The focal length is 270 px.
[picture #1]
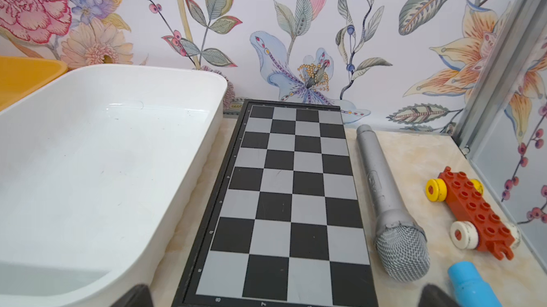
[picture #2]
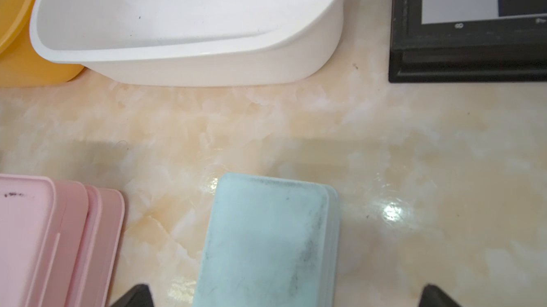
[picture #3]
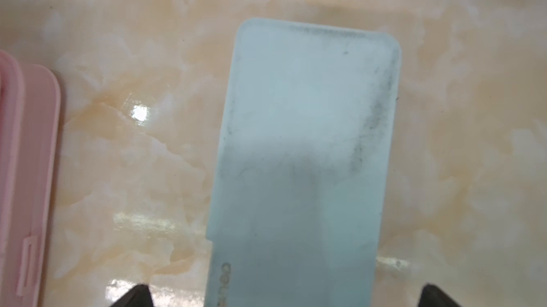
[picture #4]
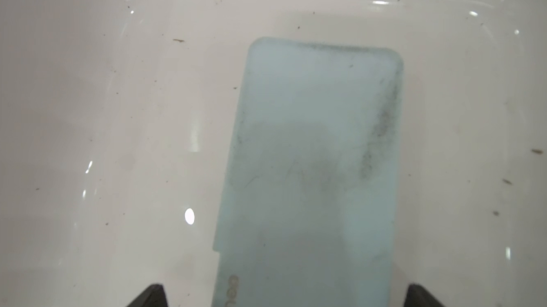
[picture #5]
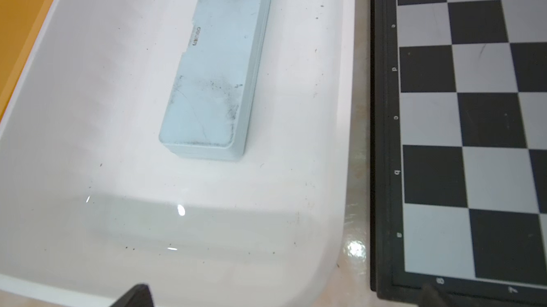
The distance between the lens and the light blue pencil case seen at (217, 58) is 9 inches.
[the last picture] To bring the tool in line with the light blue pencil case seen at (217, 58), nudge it left.
